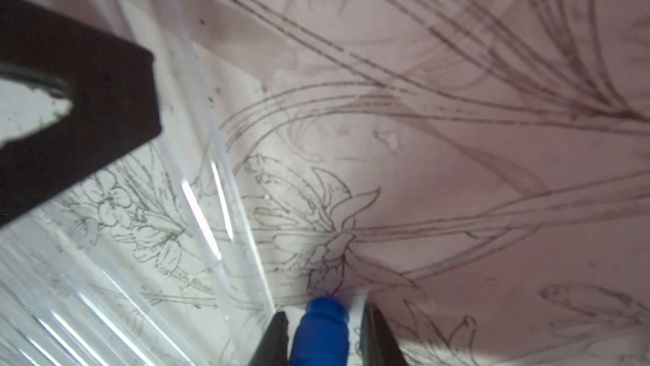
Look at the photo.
From the end effector fingertips to the loose stopper at (318, 346) it is 1.6 cm.
